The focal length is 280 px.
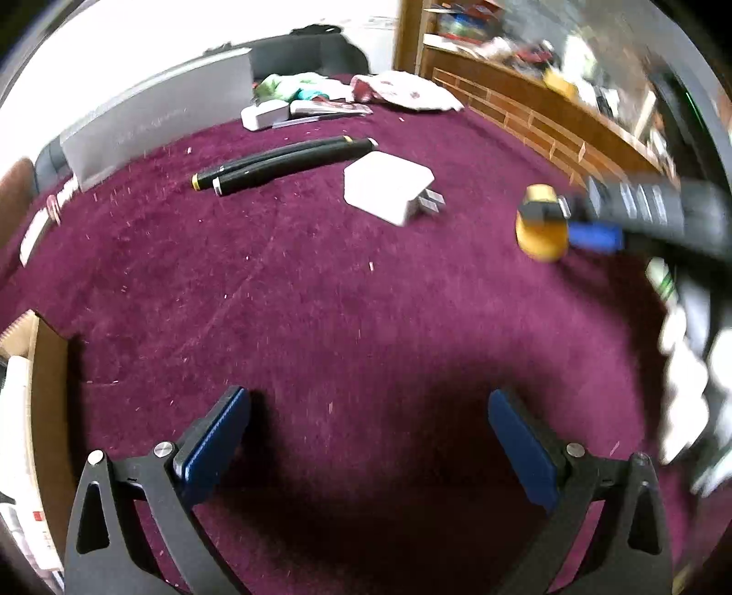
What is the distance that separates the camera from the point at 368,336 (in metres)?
0.130

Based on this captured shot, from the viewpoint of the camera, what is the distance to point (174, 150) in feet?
0.781

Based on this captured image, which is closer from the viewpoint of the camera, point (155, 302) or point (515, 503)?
point (515, 503)

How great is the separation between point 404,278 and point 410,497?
0.352 ft

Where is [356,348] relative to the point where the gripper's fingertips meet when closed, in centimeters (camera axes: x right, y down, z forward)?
(-0.5, -1.8, -0.4)

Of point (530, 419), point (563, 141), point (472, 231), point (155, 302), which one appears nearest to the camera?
point (530, 419)

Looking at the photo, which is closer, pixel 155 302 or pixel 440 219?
pixel 155 302

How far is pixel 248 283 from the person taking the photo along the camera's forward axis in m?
0.142

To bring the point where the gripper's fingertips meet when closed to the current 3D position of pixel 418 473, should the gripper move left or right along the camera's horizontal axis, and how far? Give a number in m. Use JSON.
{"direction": "right", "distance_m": 0.021}

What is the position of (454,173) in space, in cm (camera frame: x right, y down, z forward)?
(7.7, -12.1, 21.8)

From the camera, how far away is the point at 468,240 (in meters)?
0.170

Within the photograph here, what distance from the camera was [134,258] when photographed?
14.8 cm

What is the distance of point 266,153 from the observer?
0.196 metres

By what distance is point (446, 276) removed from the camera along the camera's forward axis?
0.499 ft

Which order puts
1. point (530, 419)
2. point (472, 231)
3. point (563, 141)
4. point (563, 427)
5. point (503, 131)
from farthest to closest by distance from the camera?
point (563, 141) → point (503, 131) → point (472, 231) → point (563, 427) → point (530, 419)

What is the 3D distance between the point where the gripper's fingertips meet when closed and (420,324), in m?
0.039

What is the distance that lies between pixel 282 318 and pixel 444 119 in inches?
13.44

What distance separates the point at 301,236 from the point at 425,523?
0.162 meters

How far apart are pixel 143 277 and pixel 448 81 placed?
1218 millimetres

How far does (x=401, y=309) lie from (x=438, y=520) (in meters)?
0.100

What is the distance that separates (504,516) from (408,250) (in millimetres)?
149

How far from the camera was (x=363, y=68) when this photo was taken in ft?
3.293

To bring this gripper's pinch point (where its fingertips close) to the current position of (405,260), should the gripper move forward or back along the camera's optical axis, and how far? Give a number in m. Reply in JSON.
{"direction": "forward", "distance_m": 0.026}

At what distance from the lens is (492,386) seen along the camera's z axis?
0.390 feet

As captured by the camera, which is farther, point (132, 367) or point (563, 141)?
point (563, 141)

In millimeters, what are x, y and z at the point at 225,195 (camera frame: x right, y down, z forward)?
(-109, -88, 183)

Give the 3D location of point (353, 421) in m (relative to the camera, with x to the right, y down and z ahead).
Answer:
(-0.005, 0.045, 0.108)
